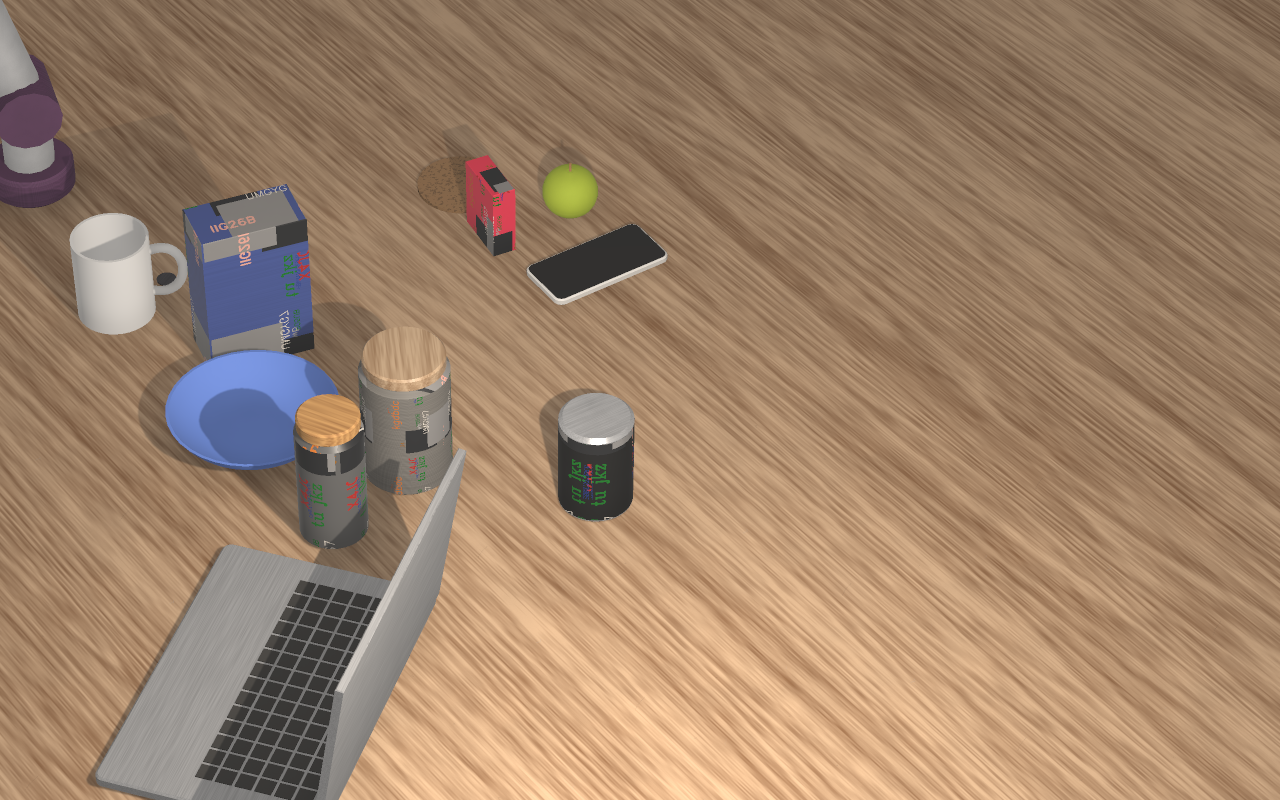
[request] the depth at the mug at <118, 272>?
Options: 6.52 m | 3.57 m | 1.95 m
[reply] 3.57 m
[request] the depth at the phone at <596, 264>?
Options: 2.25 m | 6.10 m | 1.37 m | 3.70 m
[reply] 3.70 m
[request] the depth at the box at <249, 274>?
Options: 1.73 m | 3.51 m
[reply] 3.51 m
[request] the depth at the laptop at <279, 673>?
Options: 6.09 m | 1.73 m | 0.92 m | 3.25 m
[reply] 3.25 m
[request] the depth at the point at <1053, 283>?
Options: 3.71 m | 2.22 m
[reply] 3.71 m
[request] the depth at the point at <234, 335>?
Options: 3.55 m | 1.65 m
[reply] 3.55 m
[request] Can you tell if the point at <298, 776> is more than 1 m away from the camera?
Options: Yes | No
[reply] Yes
